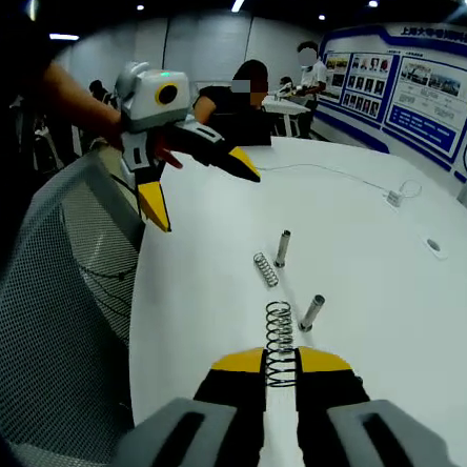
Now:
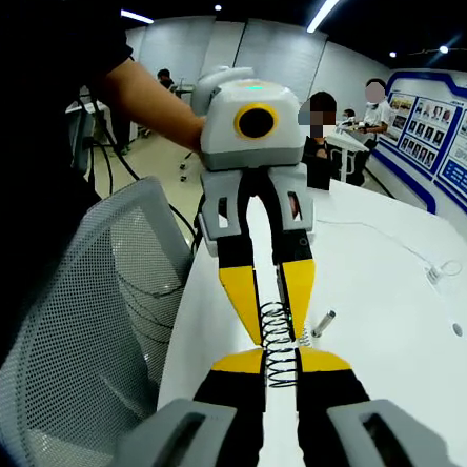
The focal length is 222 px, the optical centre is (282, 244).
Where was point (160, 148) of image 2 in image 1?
[106, 159]
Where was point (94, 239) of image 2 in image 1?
[44, 215]
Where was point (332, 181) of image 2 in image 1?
[273, 137]
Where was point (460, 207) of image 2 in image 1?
[413, 148]
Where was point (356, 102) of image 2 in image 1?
[291, 69]
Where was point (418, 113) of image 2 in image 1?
[355, 68]
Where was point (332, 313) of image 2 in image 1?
[284, 231]
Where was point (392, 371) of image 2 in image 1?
[371, 288]
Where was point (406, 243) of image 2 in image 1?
[358, 176]
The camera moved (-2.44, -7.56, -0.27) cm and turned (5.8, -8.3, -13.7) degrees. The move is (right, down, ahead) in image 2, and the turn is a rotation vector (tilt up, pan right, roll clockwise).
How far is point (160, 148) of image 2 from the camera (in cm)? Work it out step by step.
In image 1: (106, 159)
Lens distortion: too large to triangulate
Estimated depth ~ 268.5 cm
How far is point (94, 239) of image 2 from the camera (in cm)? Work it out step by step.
In image 1: (44, 215)
Lens distortion: too large to triangulate
Estimated depth ~ 18.8 cm
